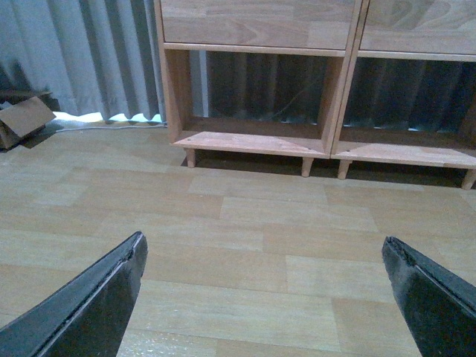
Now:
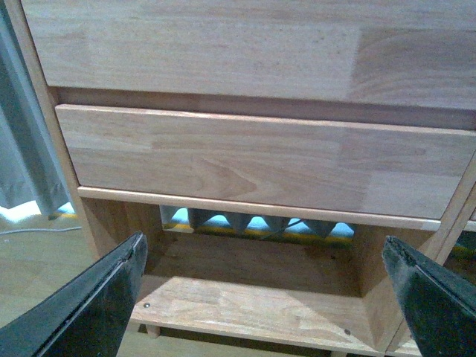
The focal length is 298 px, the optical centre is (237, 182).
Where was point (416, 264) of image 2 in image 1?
on the gripper
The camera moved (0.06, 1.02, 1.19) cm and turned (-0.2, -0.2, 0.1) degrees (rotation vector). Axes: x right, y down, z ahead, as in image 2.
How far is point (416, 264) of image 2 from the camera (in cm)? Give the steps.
In image 1: it moves with the camera, so can't triangulate
Depth by eye ≈ 8.5 cm
